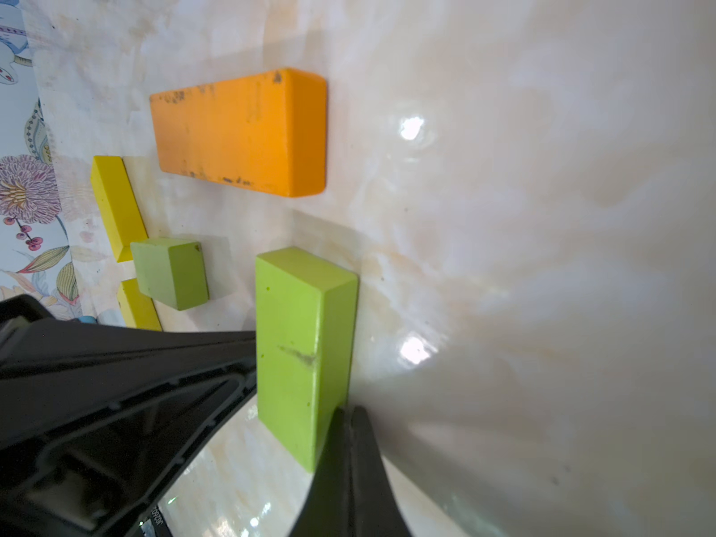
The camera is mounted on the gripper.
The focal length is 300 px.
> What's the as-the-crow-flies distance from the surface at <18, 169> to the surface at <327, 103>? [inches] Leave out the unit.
22.1
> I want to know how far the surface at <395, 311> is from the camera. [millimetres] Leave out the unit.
79
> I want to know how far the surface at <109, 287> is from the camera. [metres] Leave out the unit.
0.305
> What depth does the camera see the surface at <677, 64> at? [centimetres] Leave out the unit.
4.1
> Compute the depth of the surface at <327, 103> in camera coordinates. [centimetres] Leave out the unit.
7.7
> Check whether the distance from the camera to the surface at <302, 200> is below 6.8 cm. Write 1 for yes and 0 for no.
0
